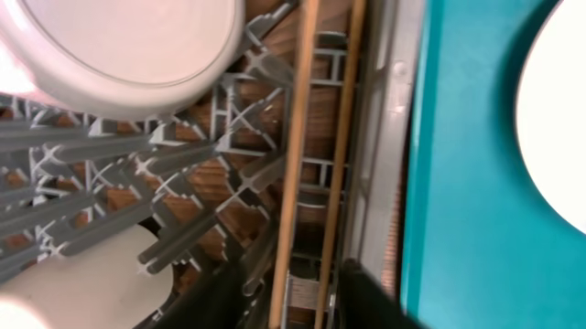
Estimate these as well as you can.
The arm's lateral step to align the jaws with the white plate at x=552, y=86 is 6.1 inches to the right.
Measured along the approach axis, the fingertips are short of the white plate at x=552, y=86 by 4.2 inches.
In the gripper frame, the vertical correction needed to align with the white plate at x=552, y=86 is 1.5 inches up.
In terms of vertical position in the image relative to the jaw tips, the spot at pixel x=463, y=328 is further down.
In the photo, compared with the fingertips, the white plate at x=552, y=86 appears higher.
